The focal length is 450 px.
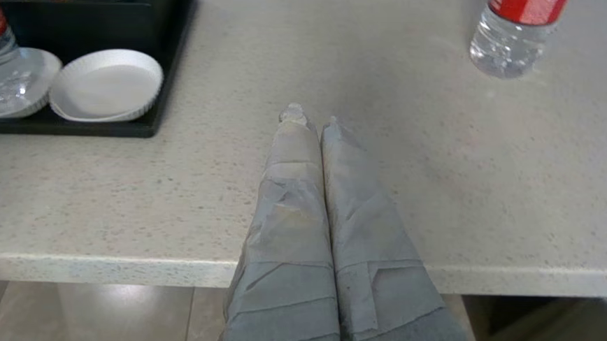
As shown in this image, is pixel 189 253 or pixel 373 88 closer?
pixel 189 253

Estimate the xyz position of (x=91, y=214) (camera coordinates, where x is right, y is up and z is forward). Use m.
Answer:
(-0.159, -0.033, 0.325)

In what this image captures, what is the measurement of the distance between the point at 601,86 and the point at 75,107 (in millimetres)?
487

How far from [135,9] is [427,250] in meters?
0.332

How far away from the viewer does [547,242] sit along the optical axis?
13.07 inches

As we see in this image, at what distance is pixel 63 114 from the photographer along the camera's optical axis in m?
0.373

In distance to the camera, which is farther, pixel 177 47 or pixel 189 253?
pixel 177 47

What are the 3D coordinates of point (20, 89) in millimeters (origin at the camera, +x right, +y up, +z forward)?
(-252, 71, 384)

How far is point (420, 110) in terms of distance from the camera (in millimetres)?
417

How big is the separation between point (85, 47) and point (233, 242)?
0.271 metres

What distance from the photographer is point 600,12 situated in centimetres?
53.3

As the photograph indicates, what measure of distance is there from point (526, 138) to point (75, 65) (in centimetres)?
41.3

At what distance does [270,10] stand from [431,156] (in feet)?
0.847

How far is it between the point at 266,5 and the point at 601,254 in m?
0.401

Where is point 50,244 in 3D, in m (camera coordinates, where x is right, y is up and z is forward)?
(-0.180, -0.053, 0.306)

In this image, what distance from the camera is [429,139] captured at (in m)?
0.394

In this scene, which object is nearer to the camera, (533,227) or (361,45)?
(533,227)

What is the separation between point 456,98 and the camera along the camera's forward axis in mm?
430

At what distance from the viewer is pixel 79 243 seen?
30.8 centimetres

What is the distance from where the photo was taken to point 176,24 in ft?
1.555

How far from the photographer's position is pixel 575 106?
0.427m
